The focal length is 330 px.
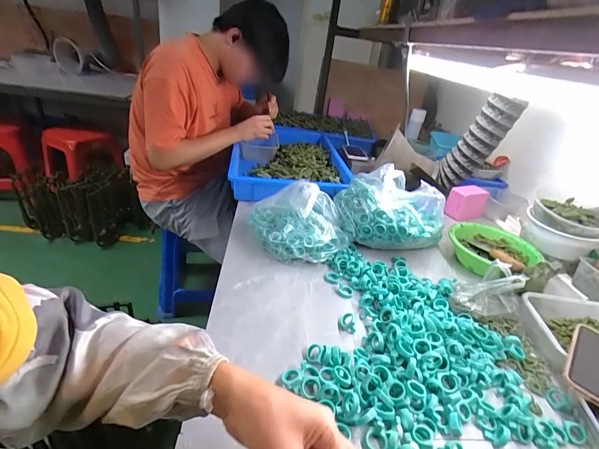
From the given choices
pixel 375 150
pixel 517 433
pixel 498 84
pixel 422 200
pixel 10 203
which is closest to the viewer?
pixel 517 433

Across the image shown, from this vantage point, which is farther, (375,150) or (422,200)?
(375,150)

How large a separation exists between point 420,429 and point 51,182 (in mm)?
2197

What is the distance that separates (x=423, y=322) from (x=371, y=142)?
102.4cm

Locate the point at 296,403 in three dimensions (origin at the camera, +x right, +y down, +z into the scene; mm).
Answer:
(-3, 159, 289)

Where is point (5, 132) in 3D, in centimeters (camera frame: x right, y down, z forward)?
(-184.5, -58.0, 205.3)

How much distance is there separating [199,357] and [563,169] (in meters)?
1.17

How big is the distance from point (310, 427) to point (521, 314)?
514mm

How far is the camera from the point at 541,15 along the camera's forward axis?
1.497 feet

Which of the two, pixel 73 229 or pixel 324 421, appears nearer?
pixel 324 421

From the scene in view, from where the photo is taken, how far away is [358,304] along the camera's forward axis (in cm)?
62.4

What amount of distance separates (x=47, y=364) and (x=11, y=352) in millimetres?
46

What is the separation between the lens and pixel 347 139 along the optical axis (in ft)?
4.51

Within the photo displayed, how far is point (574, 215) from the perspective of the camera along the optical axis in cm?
76.1

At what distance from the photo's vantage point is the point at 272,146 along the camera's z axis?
1213mm

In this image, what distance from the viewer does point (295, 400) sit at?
292mm

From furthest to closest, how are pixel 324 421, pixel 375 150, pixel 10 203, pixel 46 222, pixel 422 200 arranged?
pixel 10 203 → pixel 46 222 → pixel 375 150 → pixel 422 200 → pixel 324 421

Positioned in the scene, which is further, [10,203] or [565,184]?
[10,203]

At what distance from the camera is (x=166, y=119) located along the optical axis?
1020 mm

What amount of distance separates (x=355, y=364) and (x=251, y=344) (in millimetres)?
160

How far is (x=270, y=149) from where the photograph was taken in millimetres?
1210

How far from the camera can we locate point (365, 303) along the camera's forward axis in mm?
617

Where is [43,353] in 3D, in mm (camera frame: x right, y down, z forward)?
(-229, 116, 292)
